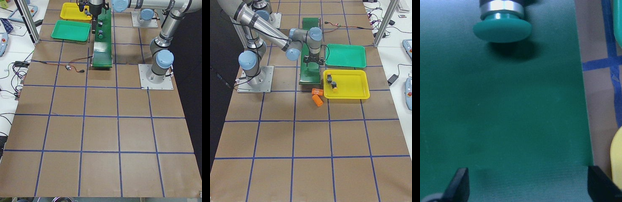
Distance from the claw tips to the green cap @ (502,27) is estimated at four inches.
